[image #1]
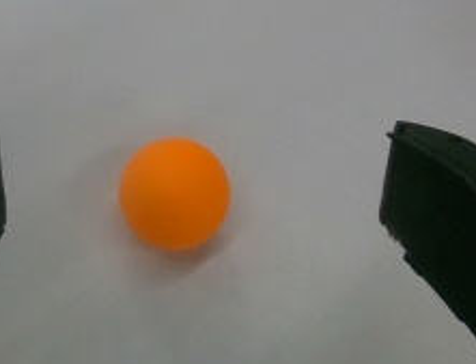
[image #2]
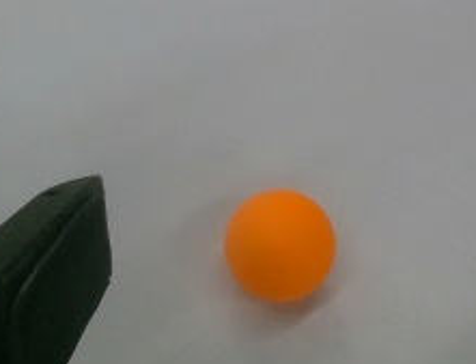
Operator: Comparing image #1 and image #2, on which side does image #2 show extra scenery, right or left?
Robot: left
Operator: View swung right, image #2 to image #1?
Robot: yes
